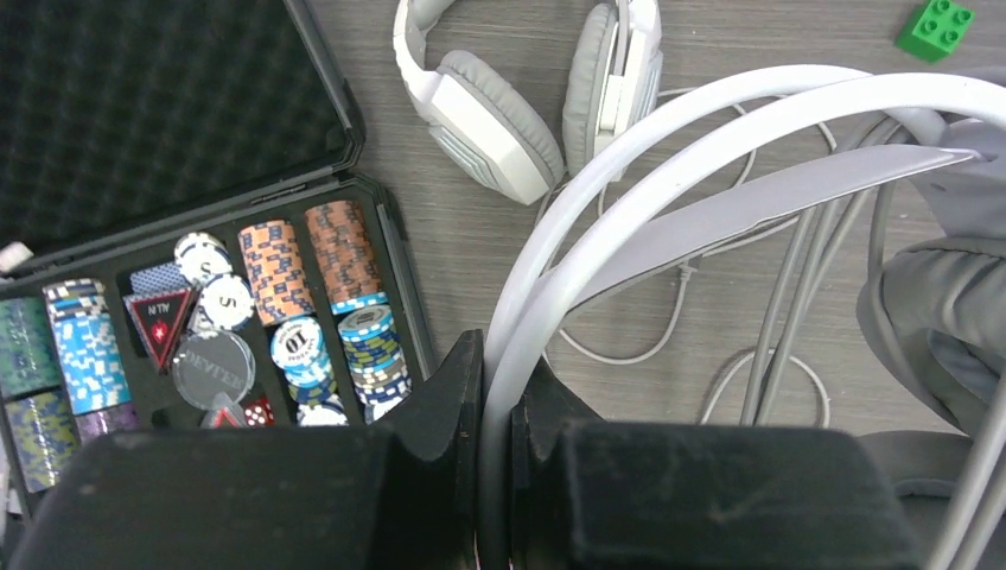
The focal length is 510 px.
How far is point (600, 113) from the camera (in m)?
0.312
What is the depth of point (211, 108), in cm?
34.3
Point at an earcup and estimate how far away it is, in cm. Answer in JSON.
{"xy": [463, 65], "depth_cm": 31.5}
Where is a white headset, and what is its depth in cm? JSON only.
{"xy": [490, 131], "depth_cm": 31.1}
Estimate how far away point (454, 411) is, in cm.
9.0
